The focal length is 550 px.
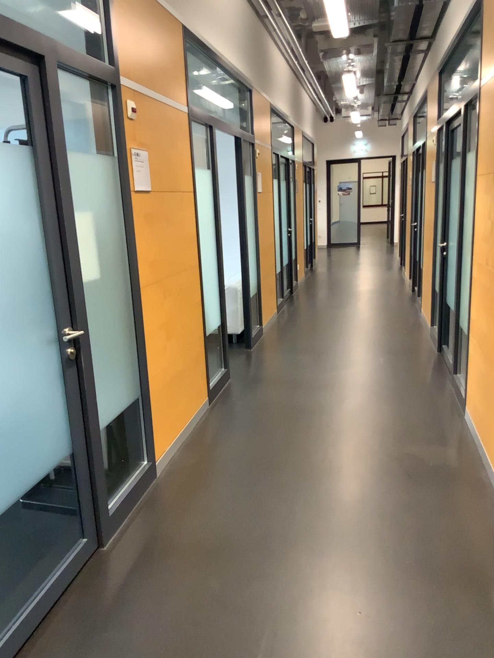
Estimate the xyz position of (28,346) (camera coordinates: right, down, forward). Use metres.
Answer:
(-0.80, 0.09, 1.99)

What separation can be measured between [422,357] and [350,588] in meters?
3.10

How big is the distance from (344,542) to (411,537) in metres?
0.30

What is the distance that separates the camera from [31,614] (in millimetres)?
2020

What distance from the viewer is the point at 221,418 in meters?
3.85

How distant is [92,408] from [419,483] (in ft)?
5.62

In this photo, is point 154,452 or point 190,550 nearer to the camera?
point 190,550

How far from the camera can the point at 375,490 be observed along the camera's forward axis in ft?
9.22

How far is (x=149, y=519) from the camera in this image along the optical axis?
8.75ft

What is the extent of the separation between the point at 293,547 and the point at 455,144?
3024mm

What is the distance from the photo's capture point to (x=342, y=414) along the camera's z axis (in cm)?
381

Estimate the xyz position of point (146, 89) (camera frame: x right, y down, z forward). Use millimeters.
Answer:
(-536, -1253, 2943)

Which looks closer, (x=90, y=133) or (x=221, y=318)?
(x=90, y=133)

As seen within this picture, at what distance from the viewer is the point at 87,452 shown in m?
2.35

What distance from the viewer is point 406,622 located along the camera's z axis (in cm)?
196

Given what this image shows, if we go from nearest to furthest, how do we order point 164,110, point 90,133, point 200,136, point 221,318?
point 90,133, point 164,110, point 200,136, point 221,318

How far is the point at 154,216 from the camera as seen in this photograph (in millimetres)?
3068

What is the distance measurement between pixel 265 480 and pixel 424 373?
2103mm

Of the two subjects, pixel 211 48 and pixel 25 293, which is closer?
pixel 25 293

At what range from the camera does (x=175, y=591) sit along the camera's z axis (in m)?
2.16

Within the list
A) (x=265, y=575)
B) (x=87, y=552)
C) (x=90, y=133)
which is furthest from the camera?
(x=90, y=133)

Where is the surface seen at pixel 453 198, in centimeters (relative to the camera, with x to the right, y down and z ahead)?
(149, -89, 392)

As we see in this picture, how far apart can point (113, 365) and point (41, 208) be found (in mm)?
878
